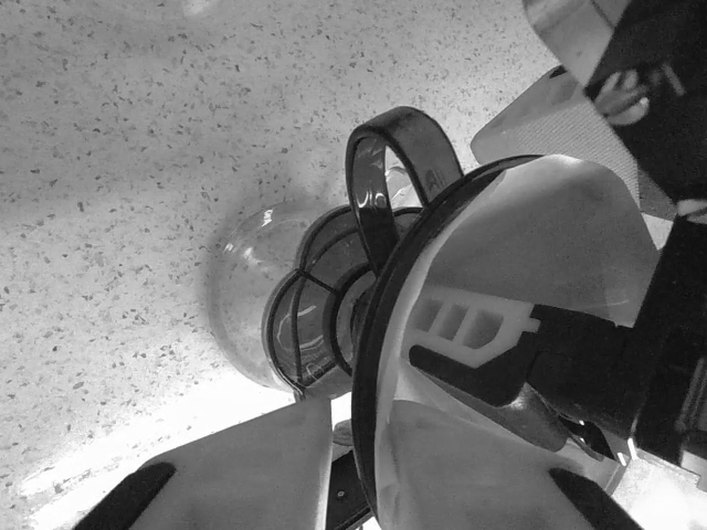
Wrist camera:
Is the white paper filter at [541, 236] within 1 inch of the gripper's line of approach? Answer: no
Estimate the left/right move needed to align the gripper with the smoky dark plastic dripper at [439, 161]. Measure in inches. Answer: 0.7 inches to the right
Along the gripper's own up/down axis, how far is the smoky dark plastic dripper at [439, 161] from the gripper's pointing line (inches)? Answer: 1.9 inches up
